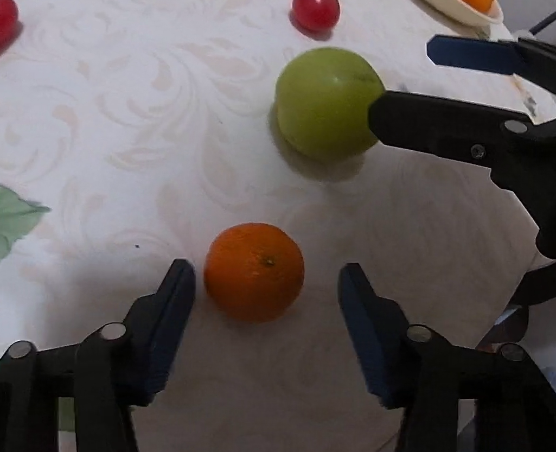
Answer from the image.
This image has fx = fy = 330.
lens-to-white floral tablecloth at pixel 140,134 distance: 14 centimetres.
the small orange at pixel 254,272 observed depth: 11 centimetres.
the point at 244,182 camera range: 15 centimetres.
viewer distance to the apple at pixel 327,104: 12 centimetres.
